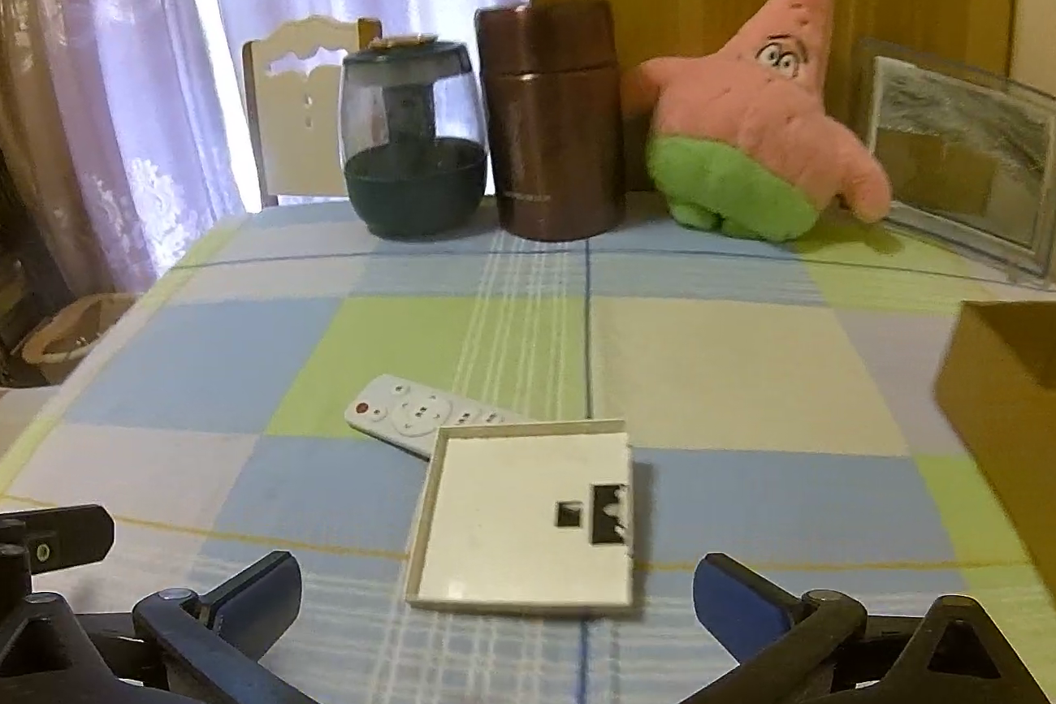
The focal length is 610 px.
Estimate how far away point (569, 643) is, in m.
0.213
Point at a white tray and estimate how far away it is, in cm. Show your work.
Pixel: (488, 541)
Opposite edges: (415, 516), (632, 516)
Span in the image = 632 − 415 = 217 px
Real span ≈ 8.9 cm
Depth = focal length × real span / span in the image = 610 × 8.9 / 217 = 25.0 cm
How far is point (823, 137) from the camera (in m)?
0.377
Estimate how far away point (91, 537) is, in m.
0.163
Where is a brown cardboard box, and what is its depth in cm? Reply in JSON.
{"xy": [1011, 376], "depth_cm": 21.1}
